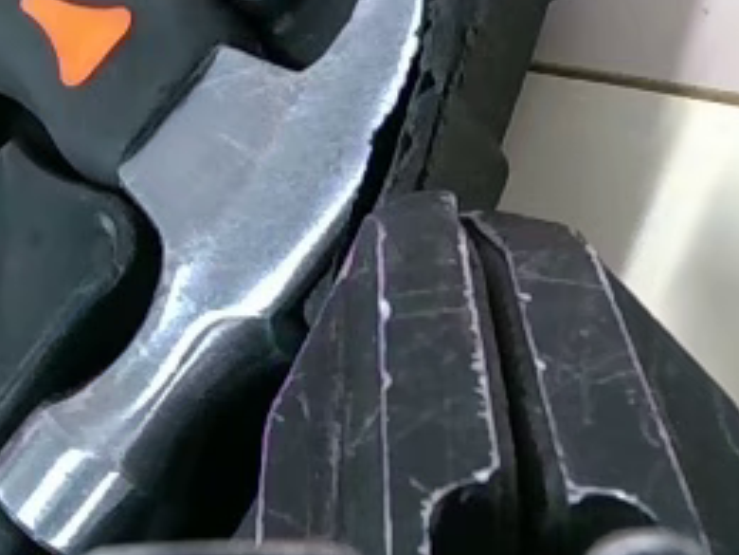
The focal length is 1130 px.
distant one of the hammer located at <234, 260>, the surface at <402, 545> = hammer located at <234, 260>
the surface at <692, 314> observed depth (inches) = 5.5
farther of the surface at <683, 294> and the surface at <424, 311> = surface at <683, 294>
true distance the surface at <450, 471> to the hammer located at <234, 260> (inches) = 3.2
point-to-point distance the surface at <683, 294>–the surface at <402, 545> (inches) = 3.6
